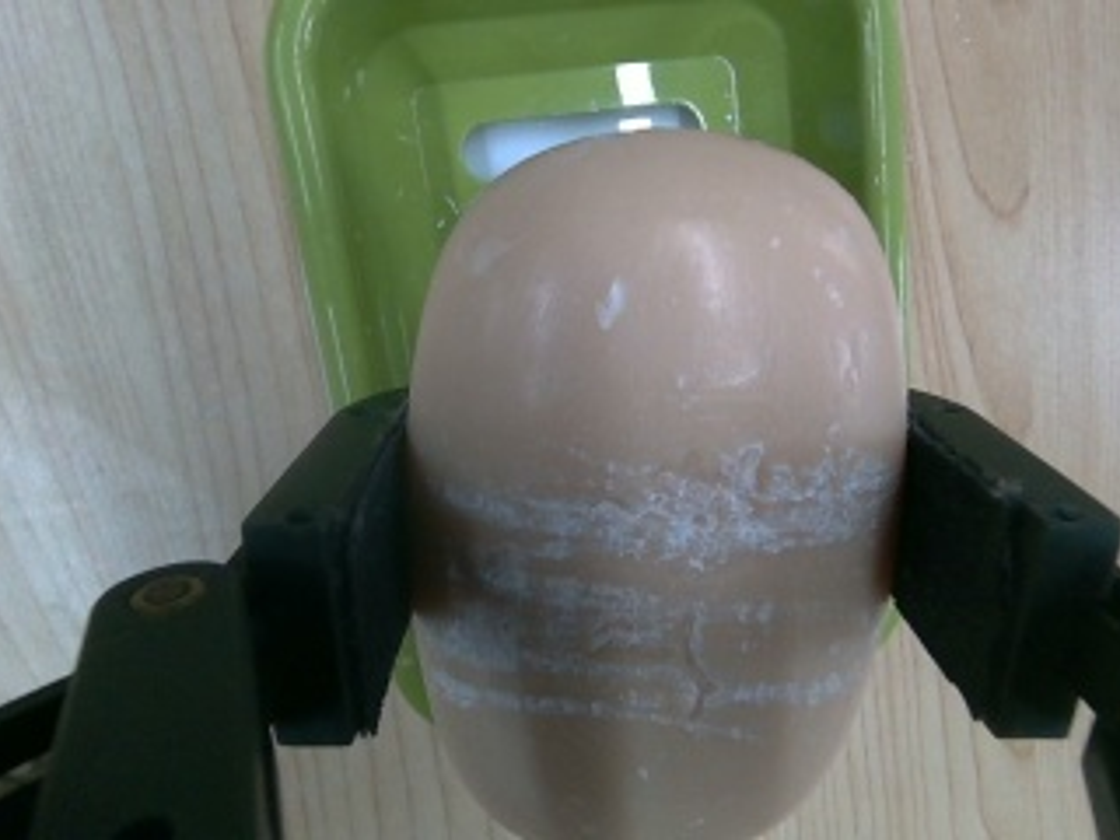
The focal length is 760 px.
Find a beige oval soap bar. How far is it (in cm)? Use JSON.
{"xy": [659, 383], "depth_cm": 6.2}
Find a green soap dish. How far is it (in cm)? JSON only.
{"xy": [428, 89], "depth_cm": 13.6}
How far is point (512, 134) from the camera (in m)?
0.14
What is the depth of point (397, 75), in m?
0.13
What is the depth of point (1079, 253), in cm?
16.3
